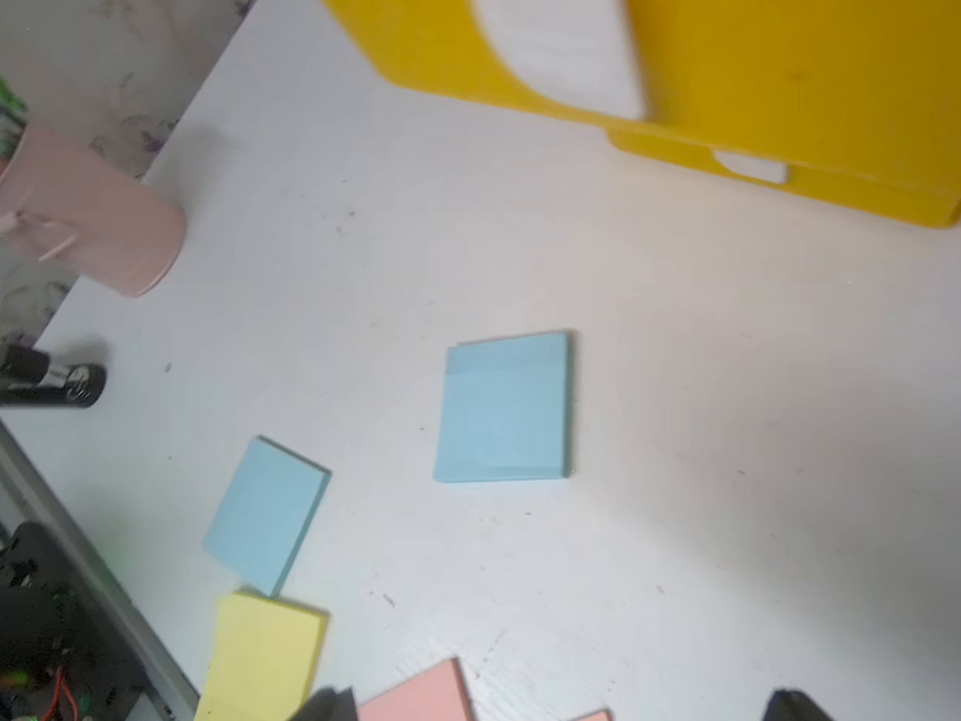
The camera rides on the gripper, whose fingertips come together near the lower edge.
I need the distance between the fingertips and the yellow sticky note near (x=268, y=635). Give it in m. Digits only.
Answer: 0.277
